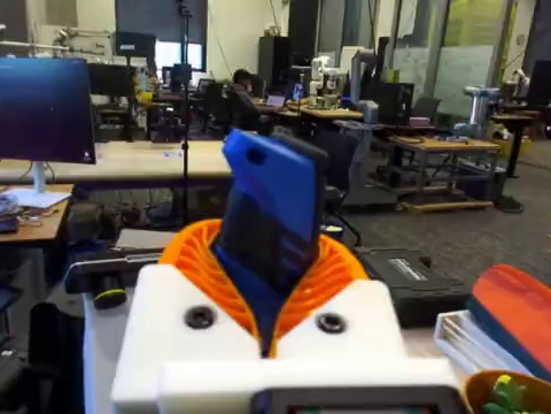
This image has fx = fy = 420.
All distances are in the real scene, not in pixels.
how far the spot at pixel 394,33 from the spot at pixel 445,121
About 1.79 m

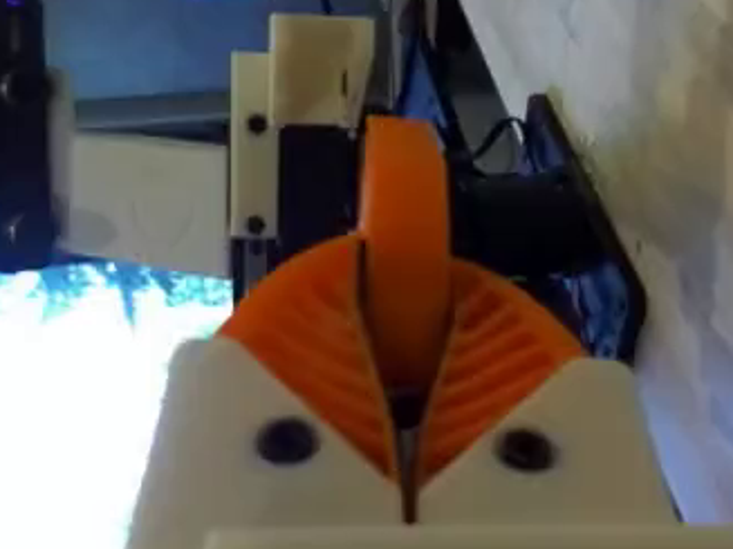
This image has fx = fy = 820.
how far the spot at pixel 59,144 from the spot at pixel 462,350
About 0.27 m

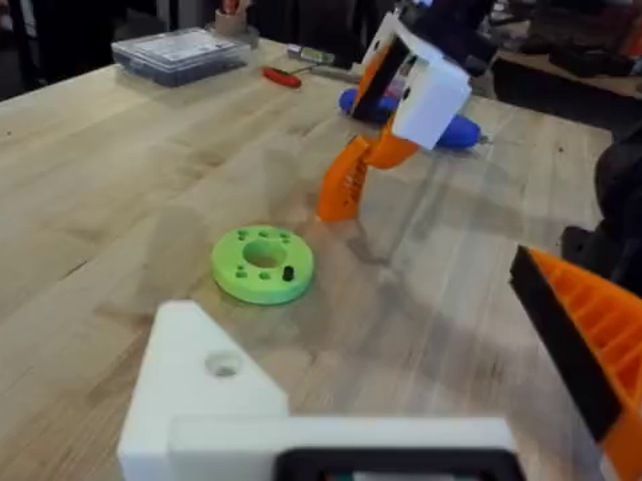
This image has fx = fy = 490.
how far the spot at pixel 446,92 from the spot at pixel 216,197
About 0.26 m

